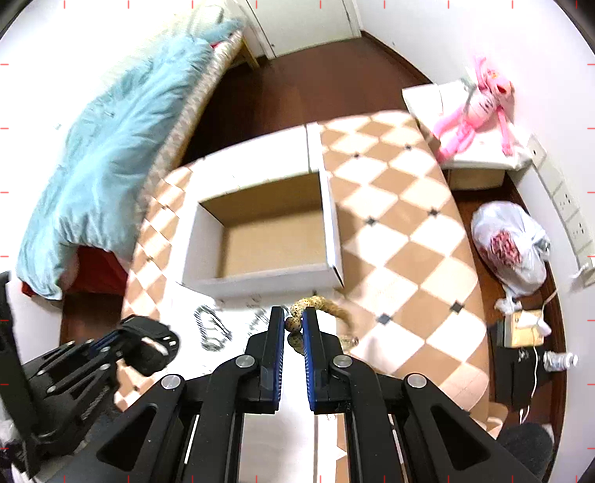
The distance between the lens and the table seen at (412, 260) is 9.9 in.
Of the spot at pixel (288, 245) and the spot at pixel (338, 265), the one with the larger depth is the spot at pixel (288, 245).
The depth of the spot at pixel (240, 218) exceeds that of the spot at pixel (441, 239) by 3.7 in.
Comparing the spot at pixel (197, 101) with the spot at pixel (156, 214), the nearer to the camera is the spot at pixel (156, 214).
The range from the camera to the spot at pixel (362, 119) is 15.0 in.
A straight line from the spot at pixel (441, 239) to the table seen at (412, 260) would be 1.9 in long.
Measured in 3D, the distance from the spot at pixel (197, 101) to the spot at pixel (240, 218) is 30.3 in.
